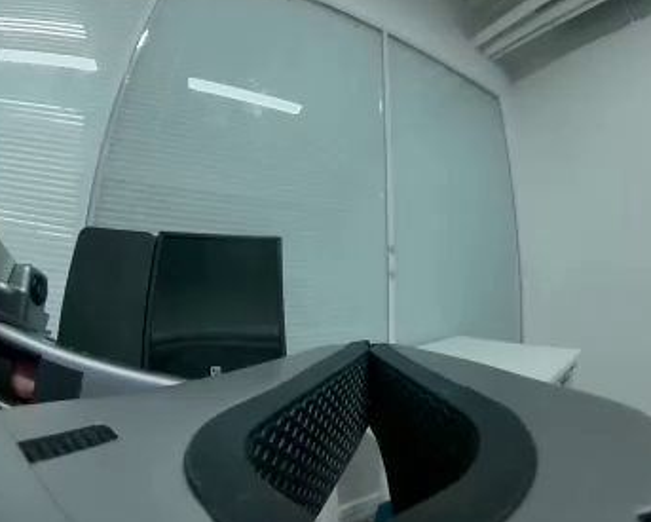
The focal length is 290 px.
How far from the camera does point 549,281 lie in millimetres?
1545

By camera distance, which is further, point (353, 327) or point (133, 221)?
point (353, 327)

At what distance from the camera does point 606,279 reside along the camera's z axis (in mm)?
1233

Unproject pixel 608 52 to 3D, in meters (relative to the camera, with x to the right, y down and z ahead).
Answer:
(1.874, -1.312, 1.017)

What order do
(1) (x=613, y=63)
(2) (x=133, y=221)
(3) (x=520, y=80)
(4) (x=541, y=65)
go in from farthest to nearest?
(3) (x=520, y=80) → (4) (x=541, y=65) → (1) (x=613, y=63) → (2) (x=133, y=221)

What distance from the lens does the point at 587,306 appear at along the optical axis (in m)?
1.331

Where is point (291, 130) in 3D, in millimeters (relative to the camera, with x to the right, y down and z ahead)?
(-141, -491, 1019)

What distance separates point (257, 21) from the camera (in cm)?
93.8

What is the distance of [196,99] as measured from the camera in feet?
2.871

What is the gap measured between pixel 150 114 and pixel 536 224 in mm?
2184

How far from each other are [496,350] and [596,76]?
1.912 m

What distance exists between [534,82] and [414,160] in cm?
148.0

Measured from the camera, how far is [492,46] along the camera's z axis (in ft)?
4.999

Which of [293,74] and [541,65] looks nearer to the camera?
[293,74]

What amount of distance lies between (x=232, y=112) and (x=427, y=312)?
1.173 m

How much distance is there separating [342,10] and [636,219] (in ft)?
6.584

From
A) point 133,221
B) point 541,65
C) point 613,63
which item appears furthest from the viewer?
point 541,65

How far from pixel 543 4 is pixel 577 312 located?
206.7cm

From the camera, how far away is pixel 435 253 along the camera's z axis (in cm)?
131.5

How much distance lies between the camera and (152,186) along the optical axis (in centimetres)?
84.0

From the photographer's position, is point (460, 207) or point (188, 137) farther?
point (460, 207)

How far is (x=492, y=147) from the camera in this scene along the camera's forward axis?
61.68 inches

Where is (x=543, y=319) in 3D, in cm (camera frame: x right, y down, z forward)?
(137.4, 44.2, 155.8)
